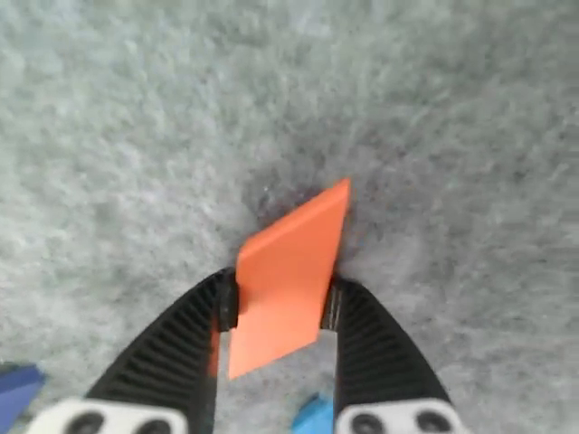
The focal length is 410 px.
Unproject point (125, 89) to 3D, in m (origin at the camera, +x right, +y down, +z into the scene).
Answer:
(-0.041, -0.030, 0.097)

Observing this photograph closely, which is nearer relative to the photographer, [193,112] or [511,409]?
[193,112]

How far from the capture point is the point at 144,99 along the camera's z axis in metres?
0.097

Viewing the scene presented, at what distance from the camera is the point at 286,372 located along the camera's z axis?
137 millimetres

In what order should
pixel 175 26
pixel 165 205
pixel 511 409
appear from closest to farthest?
pixel 175 26 → pixel 165 205 → pixel 511 409

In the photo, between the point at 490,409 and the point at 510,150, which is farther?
the point at 490,409

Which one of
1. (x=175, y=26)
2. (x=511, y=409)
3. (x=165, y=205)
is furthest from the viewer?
(x=511, y=409)

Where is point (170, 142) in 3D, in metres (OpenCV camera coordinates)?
(-0.032, -0.019, 0.102)

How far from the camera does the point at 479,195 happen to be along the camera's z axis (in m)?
0.106

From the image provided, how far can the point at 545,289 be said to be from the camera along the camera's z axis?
11.8 centimetres

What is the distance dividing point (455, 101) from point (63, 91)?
0.303ft

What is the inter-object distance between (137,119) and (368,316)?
7.6cm

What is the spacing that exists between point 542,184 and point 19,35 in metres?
0.130

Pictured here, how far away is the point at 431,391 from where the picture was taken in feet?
0.270

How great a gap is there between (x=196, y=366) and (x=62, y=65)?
7.5 centimetres

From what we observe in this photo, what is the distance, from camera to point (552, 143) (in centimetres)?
10.0

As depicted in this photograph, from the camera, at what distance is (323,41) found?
3.59 inches

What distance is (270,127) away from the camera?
10.0cm

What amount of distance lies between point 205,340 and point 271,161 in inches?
1.82

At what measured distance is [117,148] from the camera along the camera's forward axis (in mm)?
103

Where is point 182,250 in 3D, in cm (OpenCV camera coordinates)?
(-3.3, 1.0, 11.7)

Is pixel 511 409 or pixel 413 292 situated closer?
pixel 413 292

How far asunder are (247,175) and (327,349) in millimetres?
63
